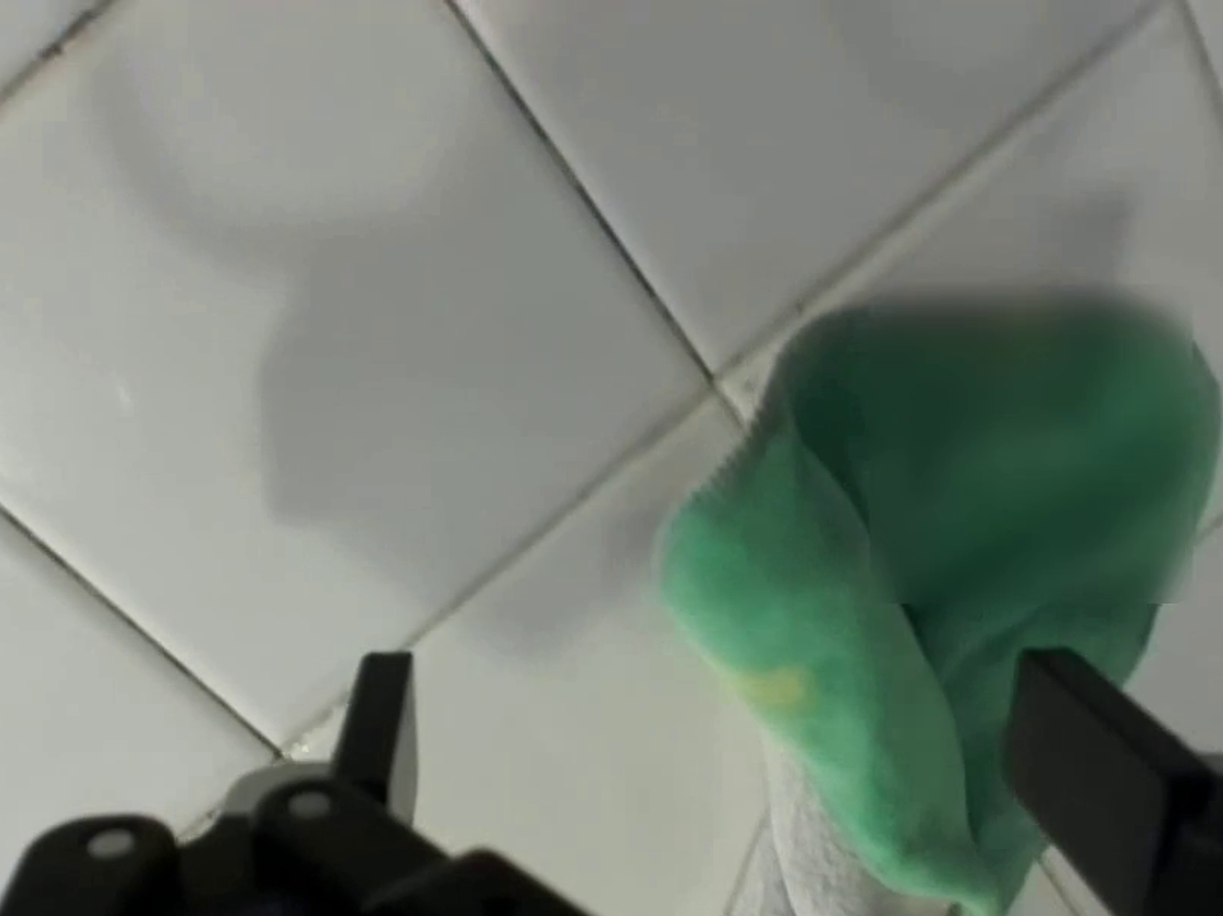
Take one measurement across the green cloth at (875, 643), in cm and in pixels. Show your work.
Real size ≈ 13.4 cm
Endpoints: (774, 841), (1057, 292)
Apparent size = √((1057 - 774)² + (841 - 292)²) = 618 px
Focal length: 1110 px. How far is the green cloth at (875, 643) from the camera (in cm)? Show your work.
Depth = focal length · real size / apparent size = 1110 · 13.4 / 618 = 24.1 cm
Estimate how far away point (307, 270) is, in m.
0.186
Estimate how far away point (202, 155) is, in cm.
17.6
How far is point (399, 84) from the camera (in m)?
0.179
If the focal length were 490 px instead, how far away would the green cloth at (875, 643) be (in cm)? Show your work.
Depth = focal length · real size / apparent size = 490 · 13.4 / 618 = 10.6 cm
